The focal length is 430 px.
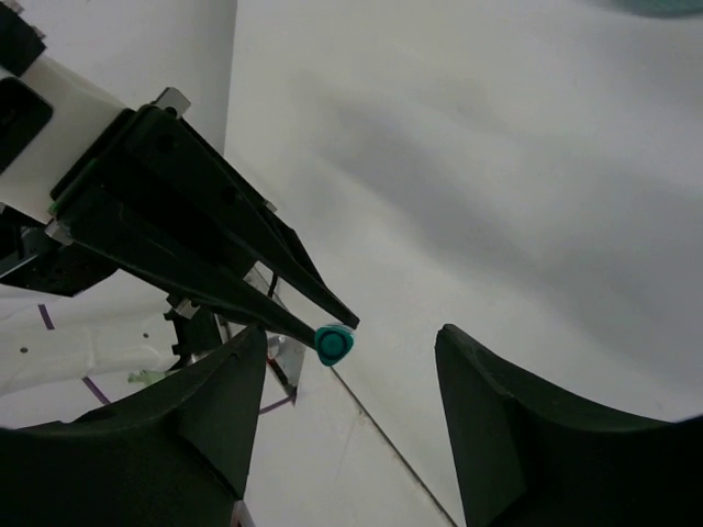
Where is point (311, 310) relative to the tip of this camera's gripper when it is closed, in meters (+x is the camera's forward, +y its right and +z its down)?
(0.433, -0.062, 0.034)

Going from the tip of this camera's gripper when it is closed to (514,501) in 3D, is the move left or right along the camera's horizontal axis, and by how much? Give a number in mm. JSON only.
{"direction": "right", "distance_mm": 31}

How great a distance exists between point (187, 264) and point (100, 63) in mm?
677

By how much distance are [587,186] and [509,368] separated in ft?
0.731

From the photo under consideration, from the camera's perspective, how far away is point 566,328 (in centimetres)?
30.0

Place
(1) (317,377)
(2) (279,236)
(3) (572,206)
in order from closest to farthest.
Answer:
(2) (279,236) < (3) (572,206) < (1) (317,377)

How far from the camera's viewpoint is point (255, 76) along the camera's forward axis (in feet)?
2.075

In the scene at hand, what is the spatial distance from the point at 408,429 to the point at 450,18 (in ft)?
1.267

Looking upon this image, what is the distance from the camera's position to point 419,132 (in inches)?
15.31

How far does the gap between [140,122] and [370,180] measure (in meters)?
0.299

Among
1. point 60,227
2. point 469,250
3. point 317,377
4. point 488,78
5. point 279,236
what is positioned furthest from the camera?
point 317,377

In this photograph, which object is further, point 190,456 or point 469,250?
point 469,250

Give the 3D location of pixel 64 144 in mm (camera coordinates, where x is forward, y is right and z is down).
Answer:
(169, -117, -49)

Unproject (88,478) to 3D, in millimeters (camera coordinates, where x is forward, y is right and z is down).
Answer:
(51, -32, 25)

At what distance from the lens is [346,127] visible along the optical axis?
18.59 inches

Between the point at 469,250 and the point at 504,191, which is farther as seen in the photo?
the point at 469,250

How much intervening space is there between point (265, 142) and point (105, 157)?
484 mm

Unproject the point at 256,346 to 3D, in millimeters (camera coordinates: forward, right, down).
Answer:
(129, -31, 23)

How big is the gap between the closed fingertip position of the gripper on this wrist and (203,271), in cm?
7.7

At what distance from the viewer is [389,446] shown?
476mm

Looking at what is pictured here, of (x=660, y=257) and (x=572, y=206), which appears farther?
(x=572, y=206)

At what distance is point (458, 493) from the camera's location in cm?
40.3

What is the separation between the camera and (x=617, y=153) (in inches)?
10.24

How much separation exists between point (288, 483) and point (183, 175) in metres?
0.656

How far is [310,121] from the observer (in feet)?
1.733

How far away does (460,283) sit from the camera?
0.371 m

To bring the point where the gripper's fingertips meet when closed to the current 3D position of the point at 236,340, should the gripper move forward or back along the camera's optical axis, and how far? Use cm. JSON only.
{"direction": "back", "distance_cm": 2.5}
